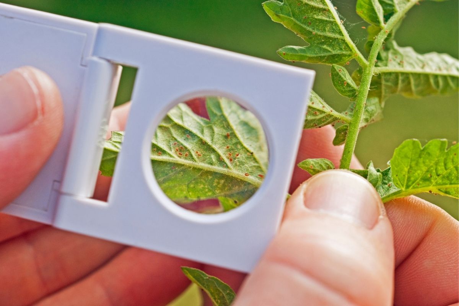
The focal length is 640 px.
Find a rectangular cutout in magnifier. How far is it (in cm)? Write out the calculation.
Location: (115, 127)
Opposite edges: (99, 199), (130, 67)
Apparent size = √((130 − 99)² + (199 − 67)²) = 136 px
Real size ≈ 2.4 cm
Depth = focal length × real size ÷ apparent size = 640 × 2.4 ÷ 136 = 11.3 cm
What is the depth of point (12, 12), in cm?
7.5
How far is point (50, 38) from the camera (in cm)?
7.5
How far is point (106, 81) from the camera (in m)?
0.074
